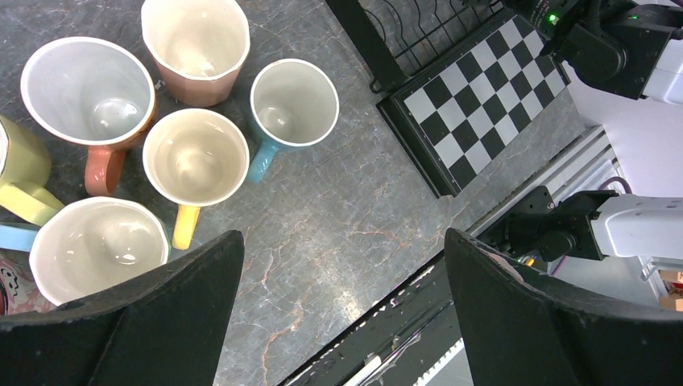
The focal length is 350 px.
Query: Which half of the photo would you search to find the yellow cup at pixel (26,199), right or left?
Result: left
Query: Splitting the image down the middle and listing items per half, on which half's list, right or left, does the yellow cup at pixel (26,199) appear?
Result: left
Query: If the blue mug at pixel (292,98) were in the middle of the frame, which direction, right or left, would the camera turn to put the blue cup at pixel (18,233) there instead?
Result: left
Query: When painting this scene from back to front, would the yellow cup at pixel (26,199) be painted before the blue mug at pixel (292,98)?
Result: no
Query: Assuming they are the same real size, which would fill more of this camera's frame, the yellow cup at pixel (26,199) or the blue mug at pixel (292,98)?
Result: the yellow cup
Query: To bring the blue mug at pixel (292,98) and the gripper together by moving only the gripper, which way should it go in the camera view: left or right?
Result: left
